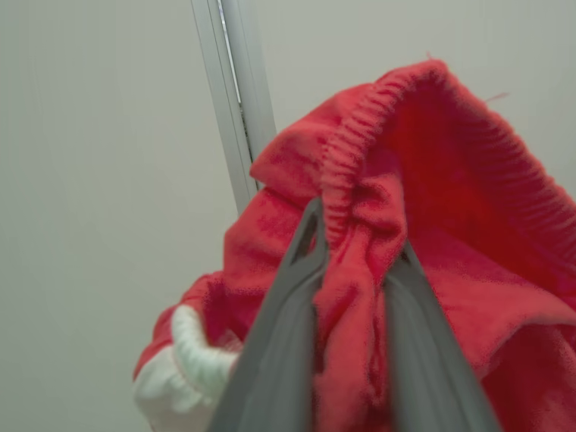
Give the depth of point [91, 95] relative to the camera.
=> about 420 mm
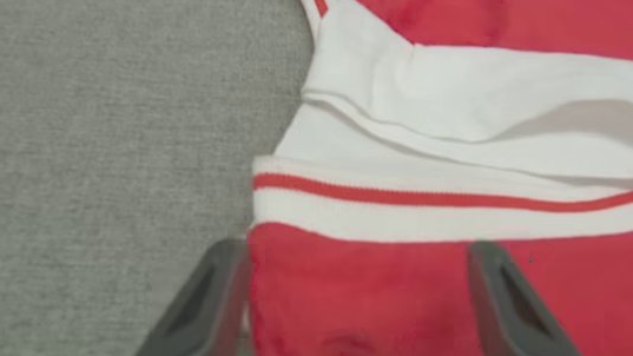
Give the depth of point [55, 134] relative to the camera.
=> about 161 mm
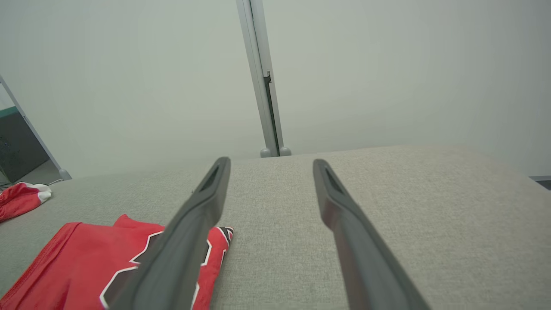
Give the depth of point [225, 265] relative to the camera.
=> about 230 mm
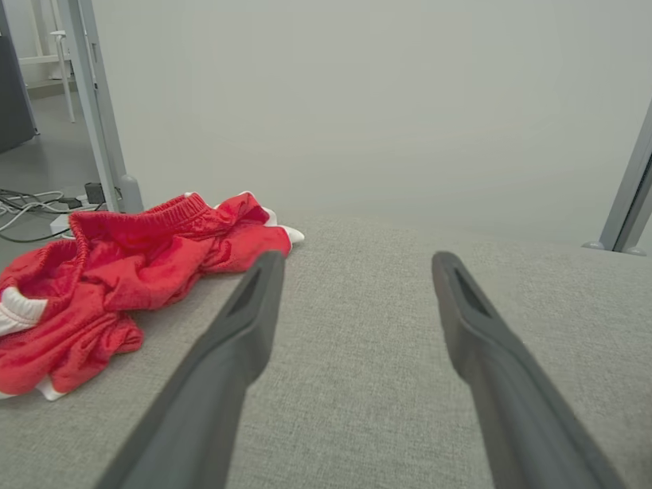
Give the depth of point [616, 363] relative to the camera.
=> about 235 mm
